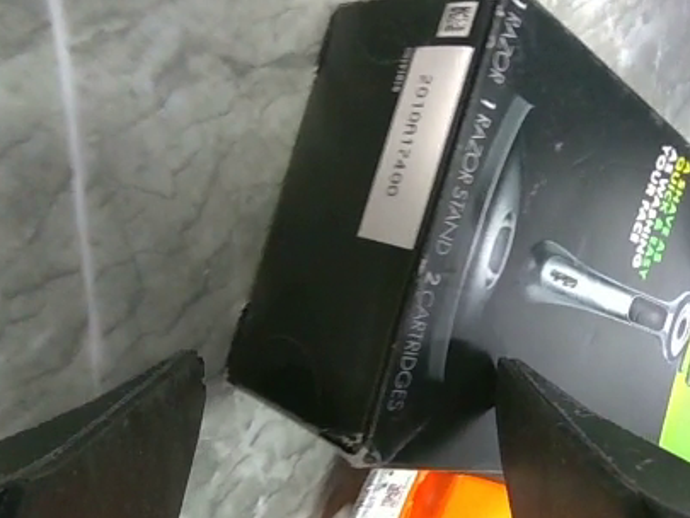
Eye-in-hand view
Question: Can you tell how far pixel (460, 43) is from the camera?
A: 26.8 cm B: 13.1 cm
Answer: B: 13.1 cm

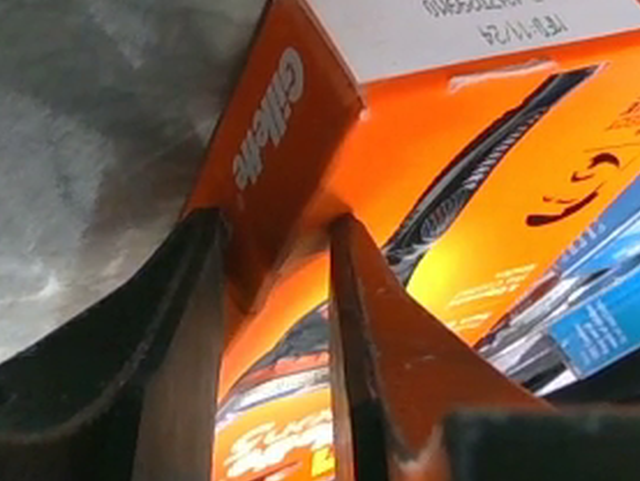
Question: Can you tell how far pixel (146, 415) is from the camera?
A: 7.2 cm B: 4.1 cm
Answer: A: 7.2 cm

